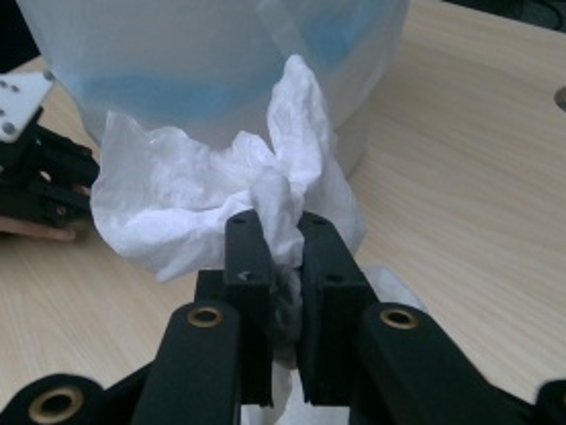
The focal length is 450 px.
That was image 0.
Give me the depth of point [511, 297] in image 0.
29.1 centimetres
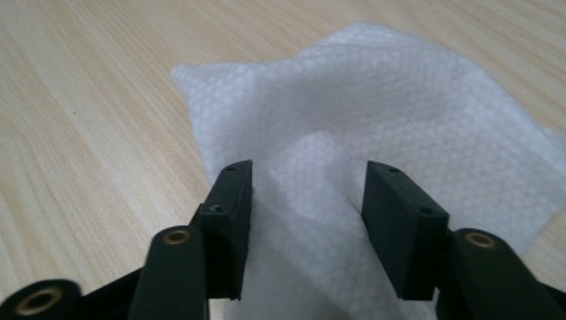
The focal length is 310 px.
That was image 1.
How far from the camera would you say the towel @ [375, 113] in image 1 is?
12.0 centimetres
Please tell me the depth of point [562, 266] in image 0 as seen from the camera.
30.1 centimetres
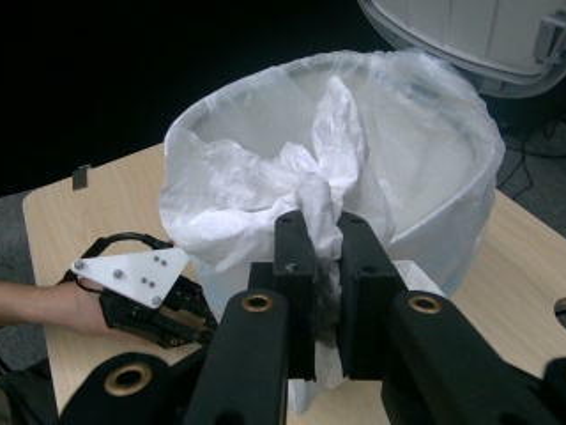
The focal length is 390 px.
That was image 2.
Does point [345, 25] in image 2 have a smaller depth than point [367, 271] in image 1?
no
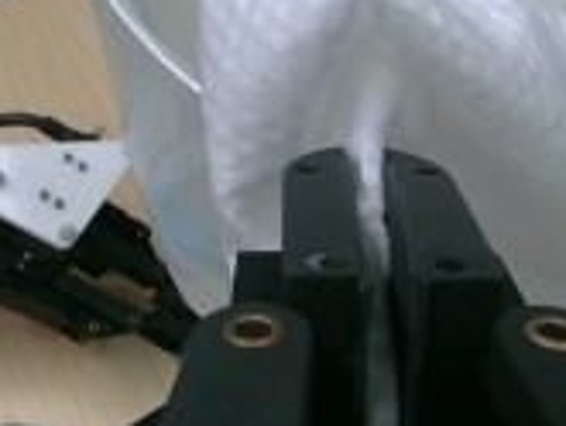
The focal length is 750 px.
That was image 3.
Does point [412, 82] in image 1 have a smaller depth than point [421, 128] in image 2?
yes
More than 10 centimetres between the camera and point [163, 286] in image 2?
yes
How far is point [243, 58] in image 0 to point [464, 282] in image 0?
20.4 centimetres
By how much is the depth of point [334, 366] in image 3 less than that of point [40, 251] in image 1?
3.8 centimetres
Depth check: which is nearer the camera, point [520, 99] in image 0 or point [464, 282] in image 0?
point [464, 282] in image 0
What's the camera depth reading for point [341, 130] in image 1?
11.2 centimetres
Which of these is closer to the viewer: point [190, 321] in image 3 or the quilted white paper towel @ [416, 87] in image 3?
the quilted white paper towel @ [416, 87] in image 3
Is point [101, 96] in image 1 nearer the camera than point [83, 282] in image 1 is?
no
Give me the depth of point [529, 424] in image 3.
6.3 centimetres
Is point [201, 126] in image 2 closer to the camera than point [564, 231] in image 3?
no
